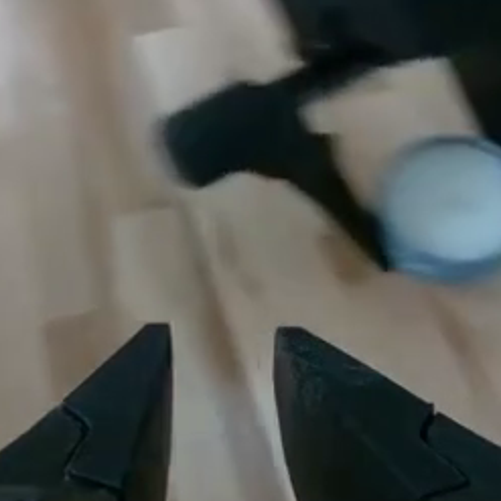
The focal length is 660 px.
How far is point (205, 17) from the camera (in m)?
0.44
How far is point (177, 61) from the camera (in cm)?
42.1
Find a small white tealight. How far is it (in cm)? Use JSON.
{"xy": [459, 187], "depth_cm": 27.9}
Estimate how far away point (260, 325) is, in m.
0.31
